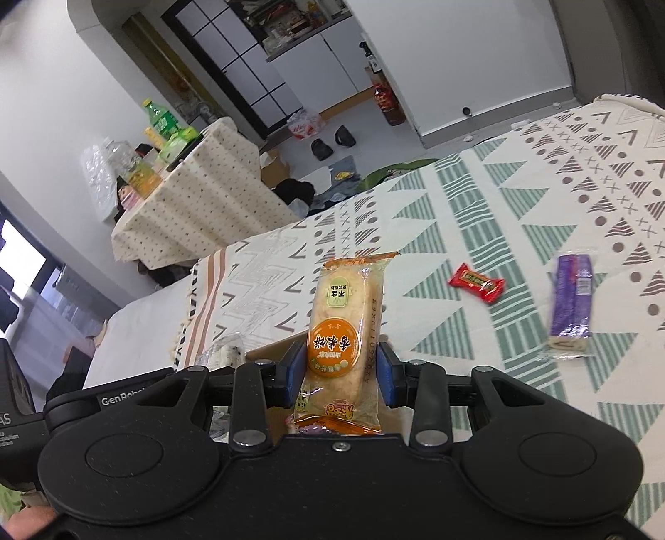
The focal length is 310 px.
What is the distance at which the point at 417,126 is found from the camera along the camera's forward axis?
138.5 cm

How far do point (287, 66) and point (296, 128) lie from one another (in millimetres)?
566

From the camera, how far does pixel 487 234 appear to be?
1.277 feet

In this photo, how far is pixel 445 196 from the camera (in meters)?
0.484

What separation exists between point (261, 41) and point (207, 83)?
29.39 inches

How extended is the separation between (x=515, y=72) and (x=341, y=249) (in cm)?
134.2

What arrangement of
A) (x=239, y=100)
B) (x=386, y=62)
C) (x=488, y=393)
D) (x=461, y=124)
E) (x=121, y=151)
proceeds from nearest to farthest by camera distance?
1. (x=488, y=393)
2. (x=121, y=151)
3. (x=386, y=62)
4. (x=461, y=124)
5. (x=239, y=100)

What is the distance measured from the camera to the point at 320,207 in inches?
60.82

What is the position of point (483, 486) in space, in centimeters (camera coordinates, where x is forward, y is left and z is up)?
(4.0, -2.5, -3.7)

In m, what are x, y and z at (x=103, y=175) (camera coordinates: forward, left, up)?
(1.297, 1.331, 0.549)

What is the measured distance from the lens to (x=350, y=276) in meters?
0.149

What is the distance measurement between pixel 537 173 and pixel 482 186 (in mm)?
95

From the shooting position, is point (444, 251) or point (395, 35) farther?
point (395, 35)

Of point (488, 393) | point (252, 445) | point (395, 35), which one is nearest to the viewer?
point (252, 445)

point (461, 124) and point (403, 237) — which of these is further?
point (461, 124)

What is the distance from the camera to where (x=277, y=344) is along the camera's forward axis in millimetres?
329

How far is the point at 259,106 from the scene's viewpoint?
2.853m

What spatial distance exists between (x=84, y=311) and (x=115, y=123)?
1423mm

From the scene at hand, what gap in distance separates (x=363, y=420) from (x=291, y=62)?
8.825ft

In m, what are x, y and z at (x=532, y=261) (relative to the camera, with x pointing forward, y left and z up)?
(0.325, -0.232, 0.014)

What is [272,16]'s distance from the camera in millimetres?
2055

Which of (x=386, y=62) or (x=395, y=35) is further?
(x=386, y=62)

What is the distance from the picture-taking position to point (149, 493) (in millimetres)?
34
